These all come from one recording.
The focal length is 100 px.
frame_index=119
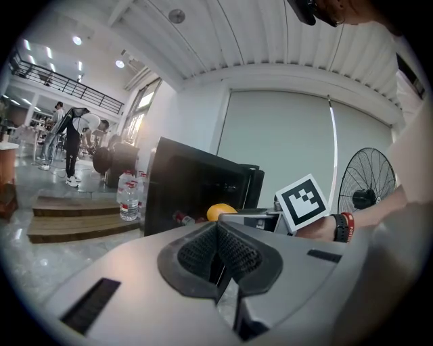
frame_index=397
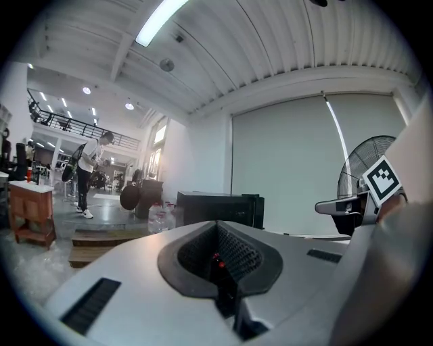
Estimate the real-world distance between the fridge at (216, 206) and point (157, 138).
The distance is about 5.64 m.
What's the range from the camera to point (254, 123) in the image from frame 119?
Somewhere near 1.52 m.
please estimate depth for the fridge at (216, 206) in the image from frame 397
It's 0.48 m away.
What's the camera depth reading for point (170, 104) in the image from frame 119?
That's 2.14 m.
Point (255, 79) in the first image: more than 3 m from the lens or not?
Nope
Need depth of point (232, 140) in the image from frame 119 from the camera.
The camera is 1.64 m from point (232, 140) in the image from frame 119.
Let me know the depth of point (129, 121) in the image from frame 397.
It's about 4.42 m away.
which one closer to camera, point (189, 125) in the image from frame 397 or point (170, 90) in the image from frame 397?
Point (170, 90) in the image from frame 397, I think.
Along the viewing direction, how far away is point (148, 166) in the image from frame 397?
About 4.79 m.
